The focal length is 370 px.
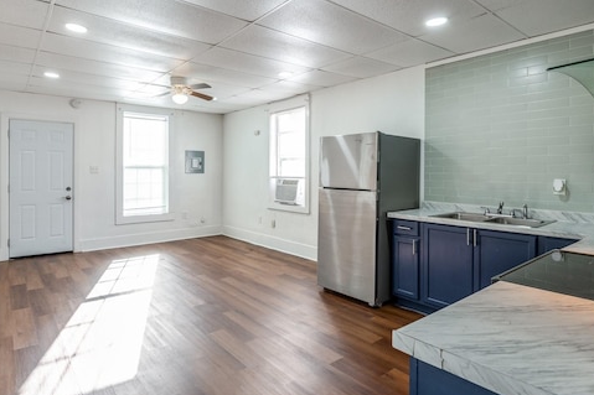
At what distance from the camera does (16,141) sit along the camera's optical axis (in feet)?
17.4

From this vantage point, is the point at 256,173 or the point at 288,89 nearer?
the point at 288,89

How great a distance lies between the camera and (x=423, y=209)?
3.96 metres

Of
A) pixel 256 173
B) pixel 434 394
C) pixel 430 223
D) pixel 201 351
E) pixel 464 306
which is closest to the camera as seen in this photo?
pixel 434 394

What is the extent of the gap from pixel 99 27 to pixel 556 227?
3.88 m

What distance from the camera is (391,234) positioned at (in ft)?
12.2

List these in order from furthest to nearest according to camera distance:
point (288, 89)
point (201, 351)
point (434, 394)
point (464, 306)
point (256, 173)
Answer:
1. point (256, 173)
2. point (288, 89)
3. point (201, 351)
4. point (464, 306)
5. point (434, 394)

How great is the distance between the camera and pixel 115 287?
4.18m

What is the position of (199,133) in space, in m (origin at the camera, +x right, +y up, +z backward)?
(-1.91, 1.27, -7.10)

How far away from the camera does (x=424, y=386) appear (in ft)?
3.07

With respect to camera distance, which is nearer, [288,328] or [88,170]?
[288,328]

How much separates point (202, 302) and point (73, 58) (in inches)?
112

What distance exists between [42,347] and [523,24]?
14.6ft

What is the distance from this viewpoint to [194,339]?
9.65 ft

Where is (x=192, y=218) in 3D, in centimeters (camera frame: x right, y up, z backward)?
(-203, -40, -714)

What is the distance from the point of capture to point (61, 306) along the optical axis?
361cm

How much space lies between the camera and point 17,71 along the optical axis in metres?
4.18

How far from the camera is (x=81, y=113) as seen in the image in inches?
228

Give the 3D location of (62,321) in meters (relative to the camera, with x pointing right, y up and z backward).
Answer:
(-2.06, -1.09, -3.27)

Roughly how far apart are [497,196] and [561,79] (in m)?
1.10

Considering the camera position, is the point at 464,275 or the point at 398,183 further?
the point at 398,183

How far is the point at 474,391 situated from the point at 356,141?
3.05 metres

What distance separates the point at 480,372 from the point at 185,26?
300 cm
